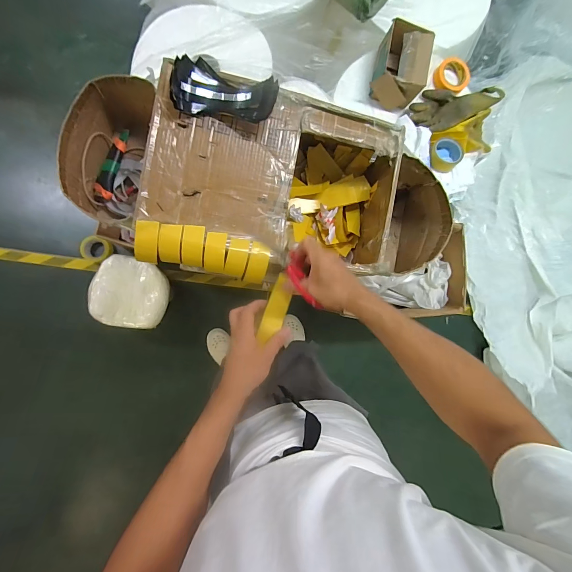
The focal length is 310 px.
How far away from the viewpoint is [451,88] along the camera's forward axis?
0.968 metres

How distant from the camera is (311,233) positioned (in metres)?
0.720

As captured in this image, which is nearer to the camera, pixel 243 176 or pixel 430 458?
pixel 243 176

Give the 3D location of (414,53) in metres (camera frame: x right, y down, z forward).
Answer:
(0.367, -0.664, 0.878)

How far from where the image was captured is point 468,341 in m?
1.528

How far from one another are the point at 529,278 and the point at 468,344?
46.9 cm

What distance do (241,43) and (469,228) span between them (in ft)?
4.159

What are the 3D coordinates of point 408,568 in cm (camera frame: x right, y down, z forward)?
(8.1, 18.7, 20.3)

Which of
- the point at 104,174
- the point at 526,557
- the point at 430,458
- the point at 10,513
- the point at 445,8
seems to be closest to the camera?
the point at 526,557

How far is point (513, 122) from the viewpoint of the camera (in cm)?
150.4

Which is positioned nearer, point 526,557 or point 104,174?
point 526,557

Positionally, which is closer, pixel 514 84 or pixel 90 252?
pixel 90 252

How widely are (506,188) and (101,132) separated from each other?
1.740m

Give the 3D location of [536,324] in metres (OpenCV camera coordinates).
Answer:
(1.227, 0.190, 1.508)

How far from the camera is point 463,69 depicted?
960 mm

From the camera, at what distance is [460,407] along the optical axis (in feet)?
1.253

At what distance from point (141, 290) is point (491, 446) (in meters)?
1.115

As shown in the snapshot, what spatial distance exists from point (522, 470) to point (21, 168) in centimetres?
185.0

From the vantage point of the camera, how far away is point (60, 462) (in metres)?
1.452

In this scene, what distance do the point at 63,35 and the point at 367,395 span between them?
2083 millimetres

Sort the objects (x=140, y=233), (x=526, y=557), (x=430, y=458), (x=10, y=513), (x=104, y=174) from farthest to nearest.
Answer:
(x=10, y=513), (x=430, y=458), (x=104, y=174), (x=140, y=233), (x=526, y=557)

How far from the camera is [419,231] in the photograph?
0.752 meters

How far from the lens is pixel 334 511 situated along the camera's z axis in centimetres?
26.2
